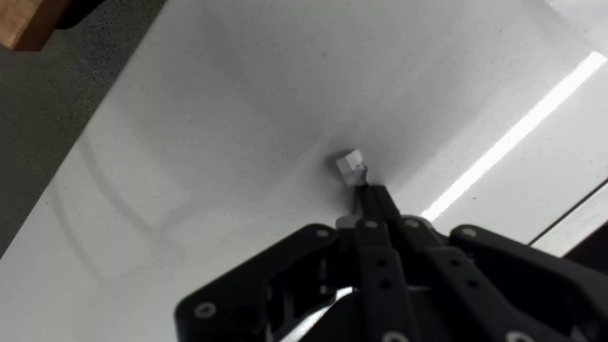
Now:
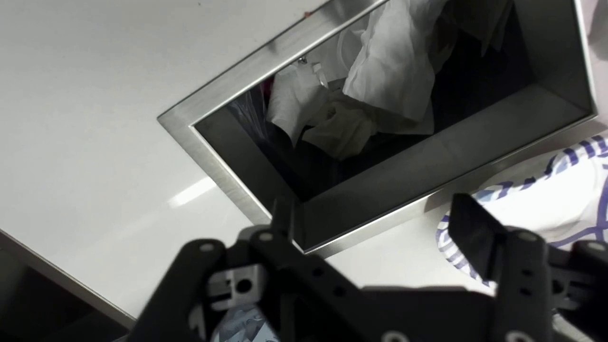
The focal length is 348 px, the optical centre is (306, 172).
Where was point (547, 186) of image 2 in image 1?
out of view
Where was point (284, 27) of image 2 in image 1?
[584, 194]
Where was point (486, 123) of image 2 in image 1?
out of view
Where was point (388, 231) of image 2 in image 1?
out of view
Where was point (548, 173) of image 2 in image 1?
out of view
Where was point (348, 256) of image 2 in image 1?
out of view
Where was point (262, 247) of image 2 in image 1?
on the gripper
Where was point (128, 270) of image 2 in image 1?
out of view
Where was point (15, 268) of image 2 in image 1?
out of view
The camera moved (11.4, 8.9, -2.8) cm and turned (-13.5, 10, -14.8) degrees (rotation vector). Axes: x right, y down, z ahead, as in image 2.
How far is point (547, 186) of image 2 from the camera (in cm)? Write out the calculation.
In image 1: out of view, so can't triangulate
Estimated depth: about 24.0 cm
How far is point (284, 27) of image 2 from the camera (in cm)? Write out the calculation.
In image 1: (584, 194)
Lens distortion: small
Corrected for the turn = (584, 194) rotated by (13.5, -10, 14.8) degrees = (492, 170)
Shift in x = 492 - 284 = 208 px
Pixels from centre = 492 - 306 = 186 px
Depth = (focal length * move right - pixels from centre * move ahead) / shift = (348 * 11.4 - 186 * (-2.8)) / 208 = (3967.2 - (-520.8)) / 208 = 4488 / 208 = 21.6 cm
